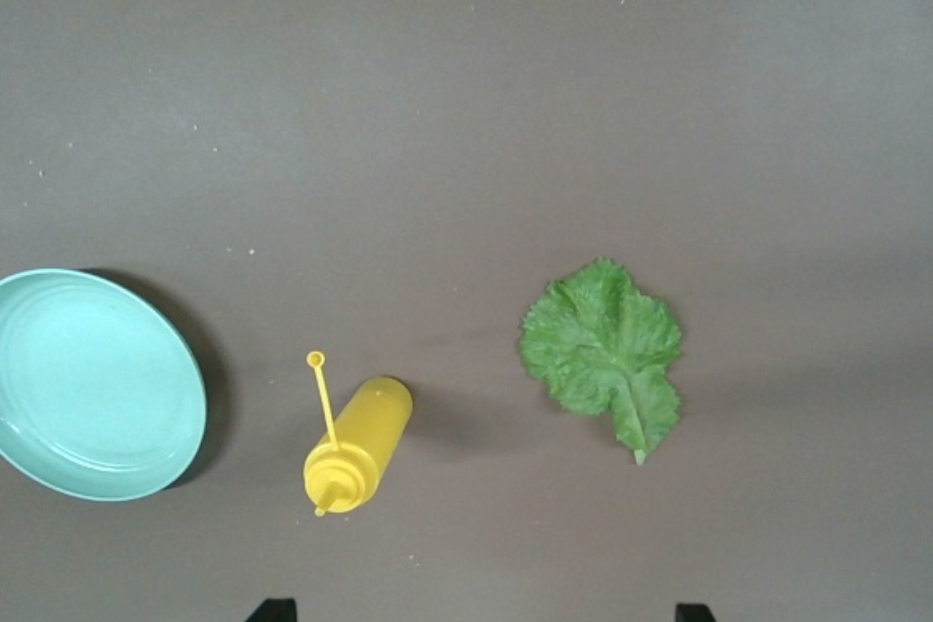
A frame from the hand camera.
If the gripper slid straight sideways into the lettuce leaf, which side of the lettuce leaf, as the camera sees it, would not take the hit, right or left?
right
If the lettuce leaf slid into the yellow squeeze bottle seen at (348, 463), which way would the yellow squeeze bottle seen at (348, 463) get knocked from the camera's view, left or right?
left
